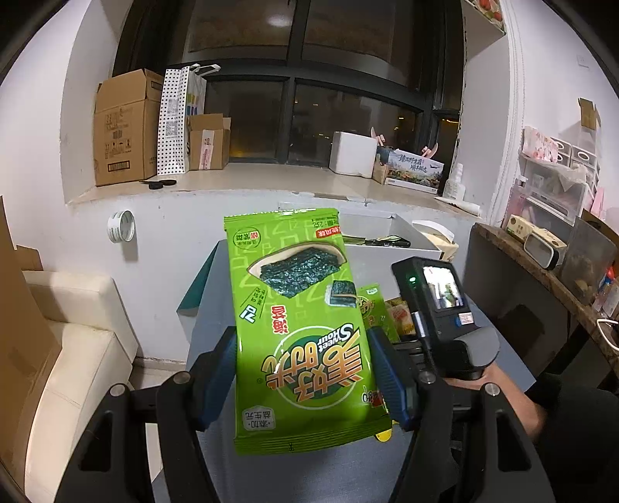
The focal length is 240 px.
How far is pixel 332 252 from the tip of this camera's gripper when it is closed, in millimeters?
46

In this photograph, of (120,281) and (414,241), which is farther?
(120,281)

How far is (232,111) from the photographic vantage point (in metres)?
0.869

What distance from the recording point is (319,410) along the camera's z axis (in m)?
0.095

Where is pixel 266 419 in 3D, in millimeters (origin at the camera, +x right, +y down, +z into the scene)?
(-18, 69, 92)

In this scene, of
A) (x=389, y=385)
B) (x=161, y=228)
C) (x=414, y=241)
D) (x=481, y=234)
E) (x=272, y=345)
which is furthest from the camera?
(x=481, y=234)

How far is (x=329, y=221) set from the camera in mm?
140

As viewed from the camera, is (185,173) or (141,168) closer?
(141,168)

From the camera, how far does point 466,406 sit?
0.061m

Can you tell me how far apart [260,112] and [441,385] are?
1140 mm

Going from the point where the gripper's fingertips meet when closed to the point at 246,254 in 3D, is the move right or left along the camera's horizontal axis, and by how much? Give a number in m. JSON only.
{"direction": "left", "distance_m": 0.032}

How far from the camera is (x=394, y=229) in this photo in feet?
1.805

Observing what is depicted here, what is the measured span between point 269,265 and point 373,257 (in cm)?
26.7

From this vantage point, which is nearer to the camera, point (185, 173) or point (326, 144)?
point (185, 173)

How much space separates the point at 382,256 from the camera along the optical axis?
36.4cm

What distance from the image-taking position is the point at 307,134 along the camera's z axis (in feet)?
3.242

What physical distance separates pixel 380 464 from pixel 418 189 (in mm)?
1031

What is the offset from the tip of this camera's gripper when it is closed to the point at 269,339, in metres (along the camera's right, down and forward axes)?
(-0.017, -0.001, -0.022)

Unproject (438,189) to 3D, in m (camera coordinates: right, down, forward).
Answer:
(0.629, -0.370, 0.949)

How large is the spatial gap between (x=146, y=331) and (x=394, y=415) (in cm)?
90.6

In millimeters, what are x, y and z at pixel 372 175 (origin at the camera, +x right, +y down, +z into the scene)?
(287, -397, 935)

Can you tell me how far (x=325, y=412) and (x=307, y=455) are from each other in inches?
6.26

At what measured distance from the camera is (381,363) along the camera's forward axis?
0.312ft

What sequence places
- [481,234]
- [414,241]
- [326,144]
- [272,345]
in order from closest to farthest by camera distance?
[272,345]
[414,241]
[481,234]
[326,144]

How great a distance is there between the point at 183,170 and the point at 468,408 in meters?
0.894

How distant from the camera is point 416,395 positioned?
0.225 ft

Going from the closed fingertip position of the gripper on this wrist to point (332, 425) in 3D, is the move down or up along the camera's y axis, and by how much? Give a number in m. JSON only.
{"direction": "down", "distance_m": 0.038}
